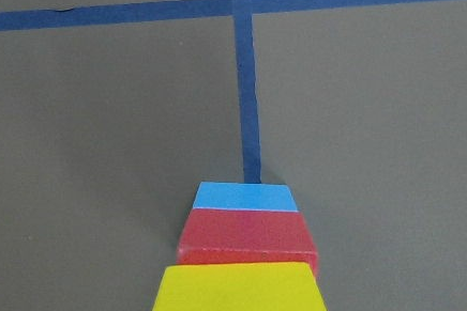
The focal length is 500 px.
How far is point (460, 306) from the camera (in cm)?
28.0
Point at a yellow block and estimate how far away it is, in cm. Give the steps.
Position in the image: (236, 302)
Endpoints: (154, 304), (324, 304)
Span in the image = 324 - 154 = 170 px
True span ≈ 5.3 cm
Distance from the camera = focal length * true span / span in the image = 500 * 5.3 / 170 = 15.6 cm
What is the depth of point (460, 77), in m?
0.274
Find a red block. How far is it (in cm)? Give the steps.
Position in the image: (216, 235)
Endpoints: (182, 233), (312, 243)
Span in the image = sqrt((312 - 182)^2 + (243 - 233)^2) = 130 px
True span ≈ 5.1 cm
Distance from the camera = focal length * true span / span in the image = 500 * 5.1 / 130 = 19.6 cm
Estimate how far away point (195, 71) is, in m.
0.271
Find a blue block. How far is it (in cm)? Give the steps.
Position in the image: (271, 192)
Endpoints: (196, 195), (293, 198)
Span in the image = sqrt((293 - 196)^2 + (198 - 195)^2) = 97 px
True span ≈ 4.7 cm
Distance from the camera = focal length * true span / span in the image = 500 * 4.7 / 97 = 24.2 cm
